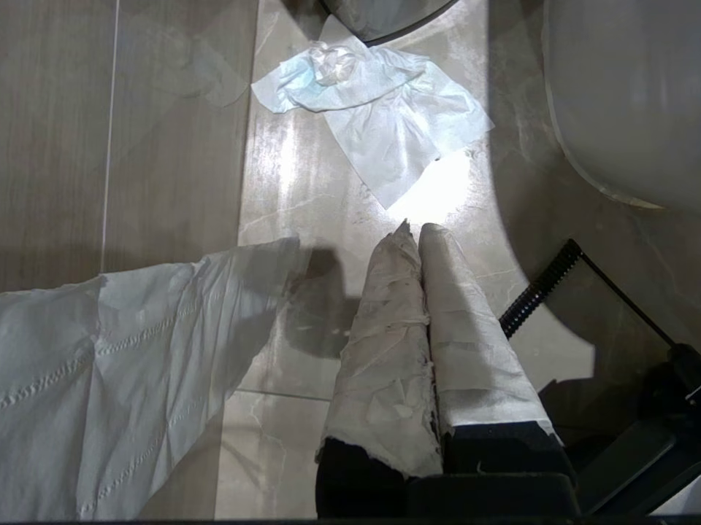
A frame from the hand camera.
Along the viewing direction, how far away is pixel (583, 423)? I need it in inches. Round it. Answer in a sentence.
Pixel (583, 423) appears at a camera distance of 25 inches.
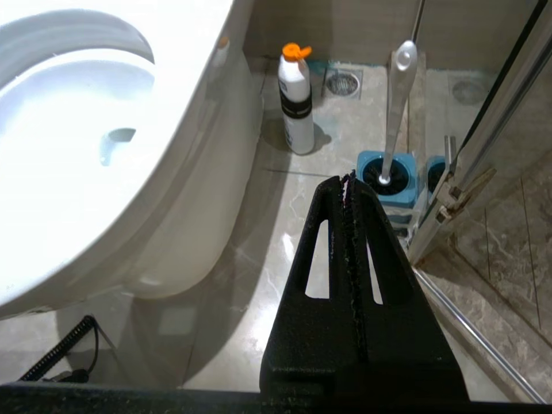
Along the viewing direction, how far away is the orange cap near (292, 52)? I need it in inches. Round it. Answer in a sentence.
The orange cap near (292, 52) appears at a camera distance of 26 inches.
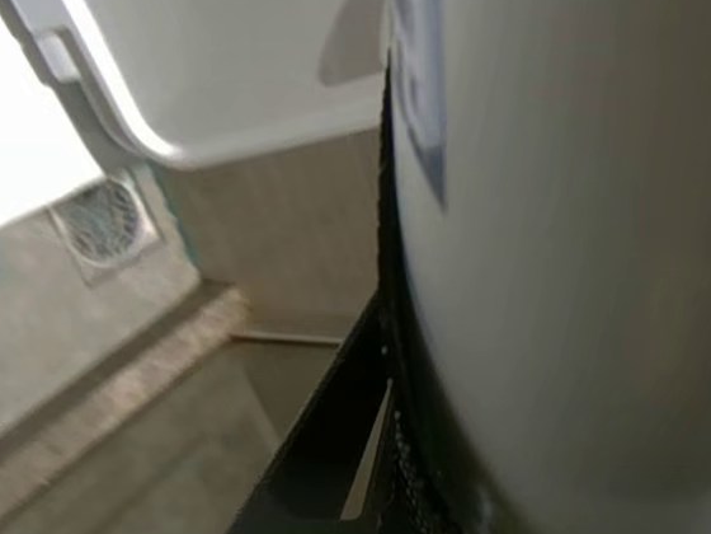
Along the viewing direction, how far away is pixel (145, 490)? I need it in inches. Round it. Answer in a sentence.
Pixel (145, 490) appears at a camera distance of 35 inches.
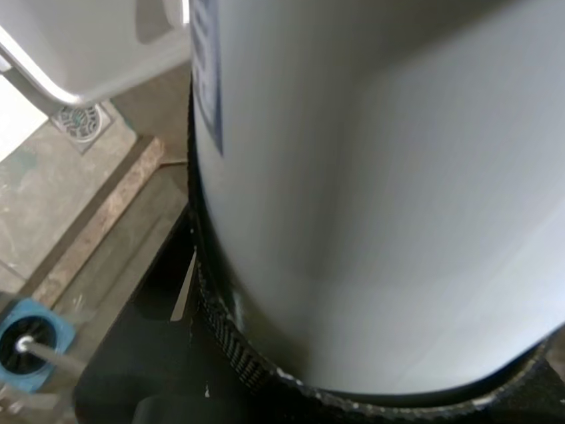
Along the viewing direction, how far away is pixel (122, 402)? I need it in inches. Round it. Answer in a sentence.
Pixel (122, 402) appears at a camera distance of 3 inches.
